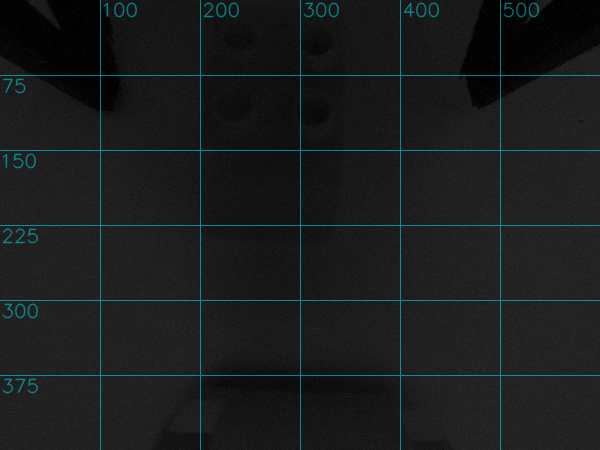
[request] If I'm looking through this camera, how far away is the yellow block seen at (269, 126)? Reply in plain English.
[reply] Measured from the camera, the yellow block seen at (269, 126) is 0.075 m away.
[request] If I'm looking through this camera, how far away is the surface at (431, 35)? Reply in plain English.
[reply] The surface at (431, 35) has a depth from the camera of 0.109 m.
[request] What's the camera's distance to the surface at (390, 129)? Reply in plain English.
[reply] From the viewpoint of this photo, the surface at (390, 129) is 0.102 m away.
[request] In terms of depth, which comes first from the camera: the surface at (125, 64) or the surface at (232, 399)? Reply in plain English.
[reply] Looking at the surface at (125, 64) and the surface at (232, 399), the camera sits closer to the surface at (232, 399).
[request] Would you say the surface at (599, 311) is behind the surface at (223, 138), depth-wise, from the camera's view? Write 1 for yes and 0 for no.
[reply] 1
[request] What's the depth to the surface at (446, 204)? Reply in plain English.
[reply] Measured from the camera, the surface at (446, 204) is 0.098 m away.
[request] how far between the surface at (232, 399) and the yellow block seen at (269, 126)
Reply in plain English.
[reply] distance from the surface at (232, 399) to the yellow block seen at (269, 126) is roughly 0.055 m
